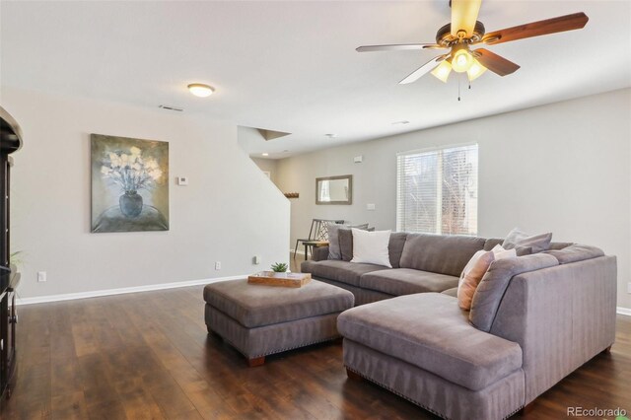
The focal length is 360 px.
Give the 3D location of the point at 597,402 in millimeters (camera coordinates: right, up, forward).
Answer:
(1624, -1108, 2064)

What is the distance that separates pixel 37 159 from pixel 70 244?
41.0 inches

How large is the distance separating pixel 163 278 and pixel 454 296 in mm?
3862

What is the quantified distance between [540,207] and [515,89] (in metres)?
1.56

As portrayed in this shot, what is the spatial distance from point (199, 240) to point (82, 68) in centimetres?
264

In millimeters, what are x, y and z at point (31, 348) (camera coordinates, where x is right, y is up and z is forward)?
(-2218, -1080, 2801)

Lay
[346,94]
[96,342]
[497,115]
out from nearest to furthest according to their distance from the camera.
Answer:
[96,342], [346,94], [497,115]

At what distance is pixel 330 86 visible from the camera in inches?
149

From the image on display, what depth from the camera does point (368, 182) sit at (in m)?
6.88

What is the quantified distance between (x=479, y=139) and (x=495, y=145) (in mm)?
255

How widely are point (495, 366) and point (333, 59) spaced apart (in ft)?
8.49

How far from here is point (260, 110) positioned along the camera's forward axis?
4.79m

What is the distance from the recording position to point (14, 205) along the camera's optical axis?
3992 mm

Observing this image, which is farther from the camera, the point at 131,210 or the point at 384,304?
the point at 131,210

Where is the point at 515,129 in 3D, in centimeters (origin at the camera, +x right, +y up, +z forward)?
(262, 106, 472)

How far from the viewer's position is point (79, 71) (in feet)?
11.3

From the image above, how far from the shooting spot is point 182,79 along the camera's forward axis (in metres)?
3.63

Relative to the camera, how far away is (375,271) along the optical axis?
384cm

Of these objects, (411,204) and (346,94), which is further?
(411,204)

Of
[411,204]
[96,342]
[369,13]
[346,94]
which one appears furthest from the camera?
[411,204]

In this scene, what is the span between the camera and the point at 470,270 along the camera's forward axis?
2326 mm

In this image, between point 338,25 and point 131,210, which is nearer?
point 338,25

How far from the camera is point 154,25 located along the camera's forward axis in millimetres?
2559
